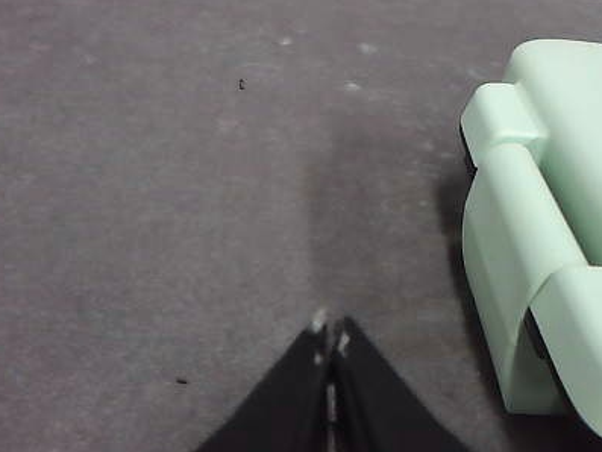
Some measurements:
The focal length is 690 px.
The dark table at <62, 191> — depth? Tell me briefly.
34.2 cm, roughly.

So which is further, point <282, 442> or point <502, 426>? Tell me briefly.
Point <502, 426> sits farther back.

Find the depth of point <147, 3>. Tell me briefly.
It's 54.9 cm away.

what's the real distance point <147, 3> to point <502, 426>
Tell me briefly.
About 43.5 cm, straight-line.

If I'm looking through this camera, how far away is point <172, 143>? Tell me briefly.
That's 38.5 cm.

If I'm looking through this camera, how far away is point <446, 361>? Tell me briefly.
I'd say 27.6 cm.

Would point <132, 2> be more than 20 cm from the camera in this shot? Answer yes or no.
yes

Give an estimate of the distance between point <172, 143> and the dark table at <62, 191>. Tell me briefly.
approx 6.8 cm

